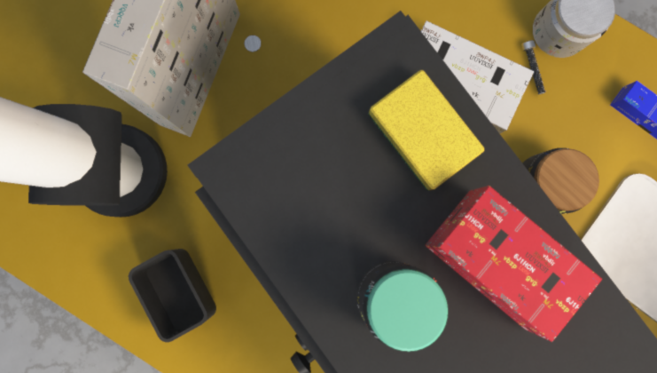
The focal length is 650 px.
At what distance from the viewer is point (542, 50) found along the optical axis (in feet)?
3.14

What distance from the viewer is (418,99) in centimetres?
60.7

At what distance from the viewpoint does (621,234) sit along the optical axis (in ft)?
3.10

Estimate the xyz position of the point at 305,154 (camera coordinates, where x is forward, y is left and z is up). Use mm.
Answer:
(629, 23, 32)

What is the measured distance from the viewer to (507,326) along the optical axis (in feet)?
2.04

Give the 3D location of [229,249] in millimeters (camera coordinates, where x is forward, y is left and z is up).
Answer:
(934, 144, -92)

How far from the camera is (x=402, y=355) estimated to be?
2.025 feet

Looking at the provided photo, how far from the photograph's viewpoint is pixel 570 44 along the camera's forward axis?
0.90m

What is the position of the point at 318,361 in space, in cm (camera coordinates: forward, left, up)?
(63.2, 1.0, -17.0)

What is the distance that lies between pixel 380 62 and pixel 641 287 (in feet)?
1.86

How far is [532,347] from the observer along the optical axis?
620mm

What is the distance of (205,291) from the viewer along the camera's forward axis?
0.91 m

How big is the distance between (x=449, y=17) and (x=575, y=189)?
31.4cm

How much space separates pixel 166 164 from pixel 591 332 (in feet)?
1.97

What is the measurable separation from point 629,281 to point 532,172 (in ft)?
0.76

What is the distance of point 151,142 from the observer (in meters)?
0.91
